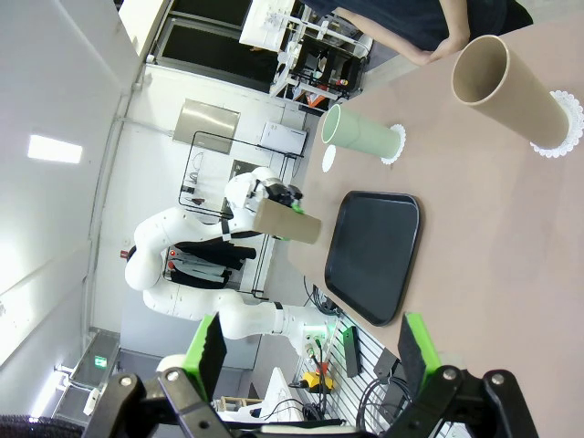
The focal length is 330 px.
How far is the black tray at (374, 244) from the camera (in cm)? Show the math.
Physical span ~ 26.5 cm
Opposite edges: (357, 311), (386, 193)
Apparent span = sqrt((386 - 357)**2 + (311 - 193)**2) = 122 px
Distance = focal length * physical span / apparent span = 330 * 26.5 / 122 = 71.7 cm
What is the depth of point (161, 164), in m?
4.265
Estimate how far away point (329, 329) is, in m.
1.075
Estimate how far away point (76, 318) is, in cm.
367.1
